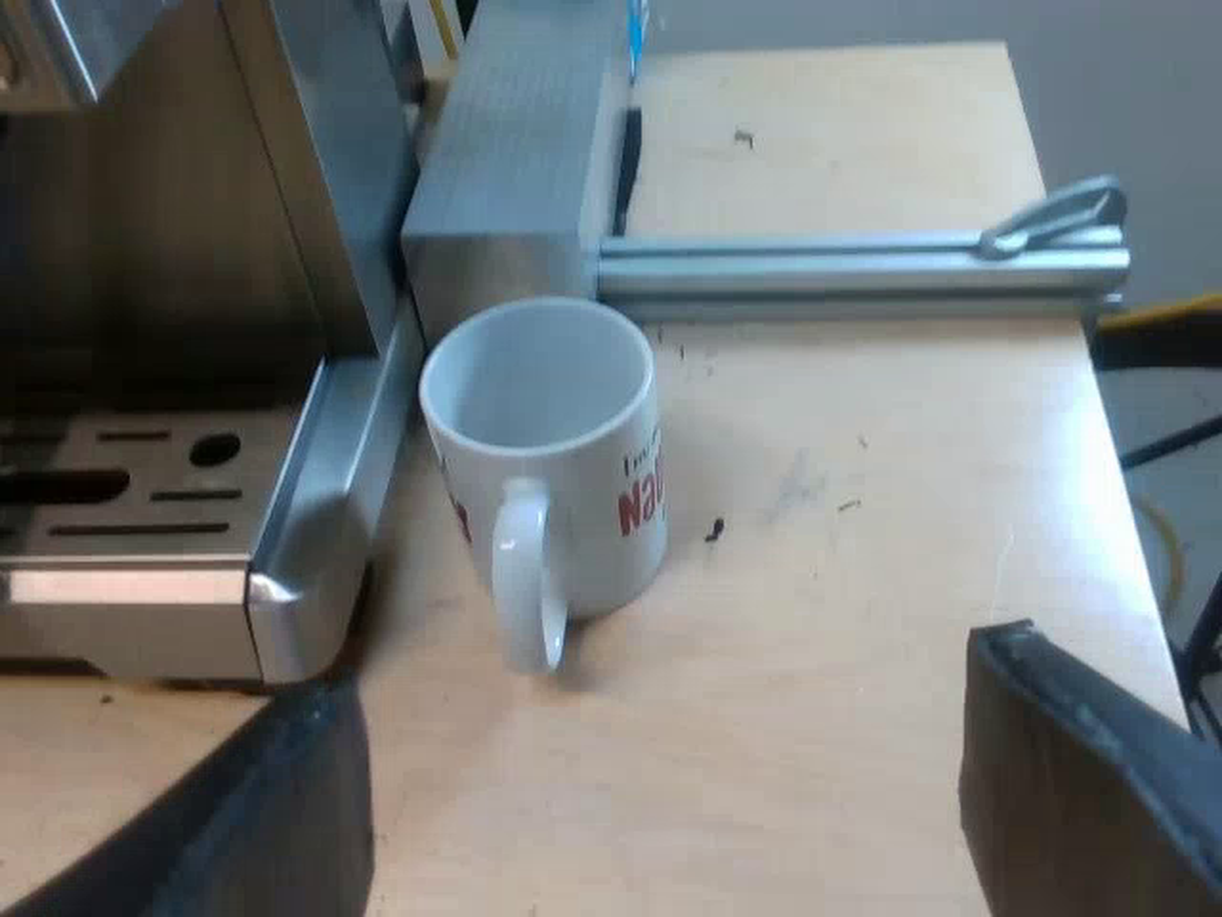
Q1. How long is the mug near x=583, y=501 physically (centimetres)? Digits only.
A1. 11.9

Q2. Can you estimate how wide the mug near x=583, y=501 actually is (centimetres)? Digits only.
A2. 7.7

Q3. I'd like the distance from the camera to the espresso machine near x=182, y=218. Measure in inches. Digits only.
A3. 17.2

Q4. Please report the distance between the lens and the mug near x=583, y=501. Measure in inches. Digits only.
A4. 15.5

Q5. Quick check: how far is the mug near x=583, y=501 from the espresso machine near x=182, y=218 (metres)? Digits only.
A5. 0.188

